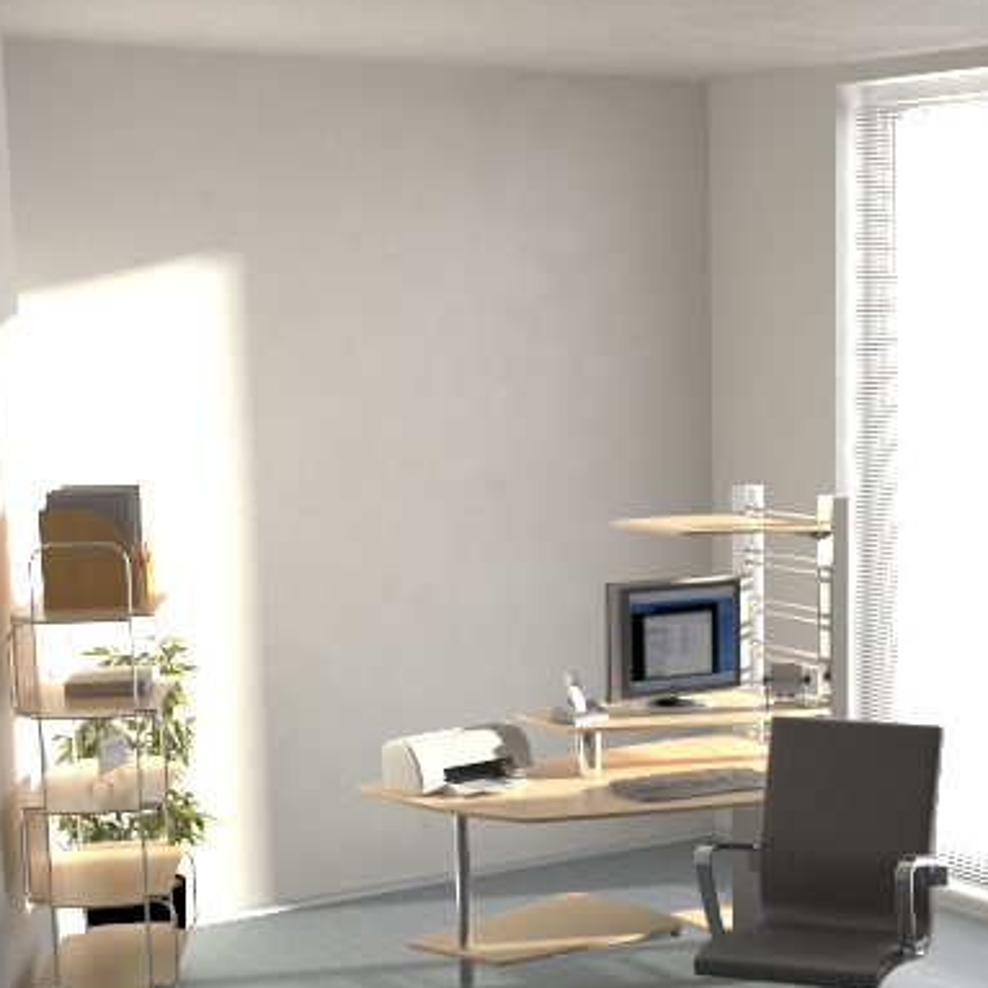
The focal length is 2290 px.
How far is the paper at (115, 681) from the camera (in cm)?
628.6
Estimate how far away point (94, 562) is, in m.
6.005
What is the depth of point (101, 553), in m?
6.123
